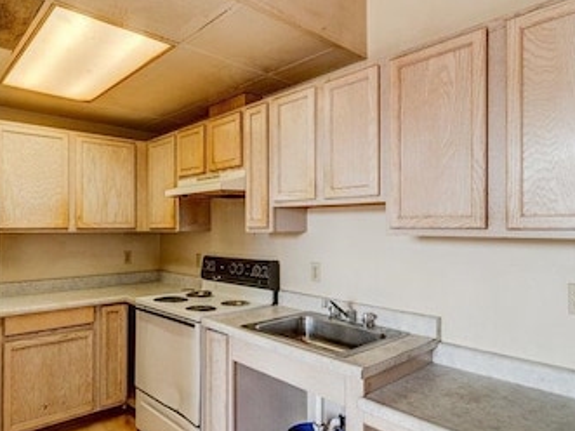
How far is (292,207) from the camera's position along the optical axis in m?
2.54

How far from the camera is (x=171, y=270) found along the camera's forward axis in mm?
3864

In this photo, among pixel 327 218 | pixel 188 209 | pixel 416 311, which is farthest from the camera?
pixel 188 209

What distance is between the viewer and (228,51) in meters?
2.27

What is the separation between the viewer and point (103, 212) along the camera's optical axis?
3258mm

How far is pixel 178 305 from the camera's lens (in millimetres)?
2711

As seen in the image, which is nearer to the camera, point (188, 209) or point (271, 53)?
point (271, 53)

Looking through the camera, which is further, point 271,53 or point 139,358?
point 139,358

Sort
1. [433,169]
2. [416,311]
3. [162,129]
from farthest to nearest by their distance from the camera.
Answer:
[162,129] > [416,311] > [433,169]

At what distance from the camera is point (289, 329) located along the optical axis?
96.6 inches

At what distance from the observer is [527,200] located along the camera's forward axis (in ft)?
4.95

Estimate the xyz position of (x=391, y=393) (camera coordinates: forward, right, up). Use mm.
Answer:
(1606, 387, -687)

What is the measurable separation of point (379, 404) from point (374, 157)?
1.05 m

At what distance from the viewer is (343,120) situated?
83.0 inches

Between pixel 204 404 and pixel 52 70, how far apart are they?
2.23m

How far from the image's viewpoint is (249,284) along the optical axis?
2.95 m

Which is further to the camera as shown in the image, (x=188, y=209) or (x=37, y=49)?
(x=188, y=209)

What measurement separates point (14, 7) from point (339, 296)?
2167mm

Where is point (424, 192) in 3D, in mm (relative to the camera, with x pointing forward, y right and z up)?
(1763, 543, 88)

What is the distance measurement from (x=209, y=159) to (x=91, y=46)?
1020 mm

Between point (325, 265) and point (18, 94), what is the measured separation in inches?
97.9

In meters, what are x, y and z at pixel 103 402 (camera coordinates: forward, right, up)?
(2.91, -1.39, -1.40)

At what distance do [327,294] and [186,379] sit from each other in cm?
98
